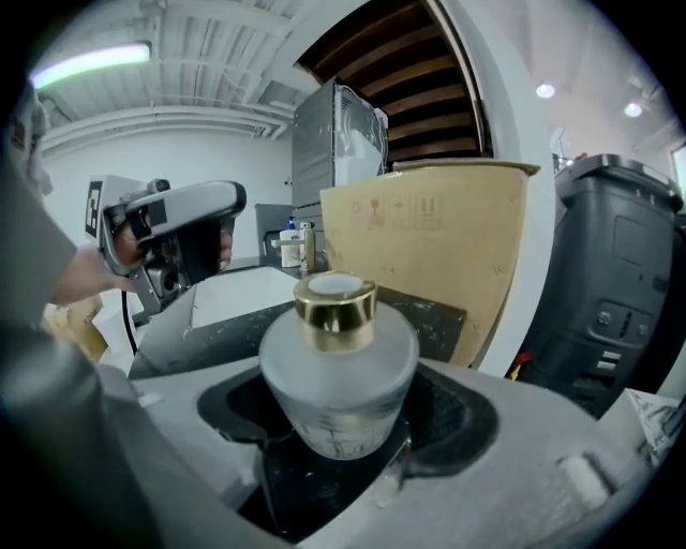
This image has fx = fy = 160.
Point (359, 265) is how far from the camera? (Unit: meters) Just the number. 0.463
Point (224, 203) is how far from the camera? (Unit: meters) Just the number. 0.097
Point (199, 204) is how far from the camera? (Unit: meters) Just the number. 0.087
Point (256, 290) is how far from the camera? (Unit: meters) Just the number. 0.392
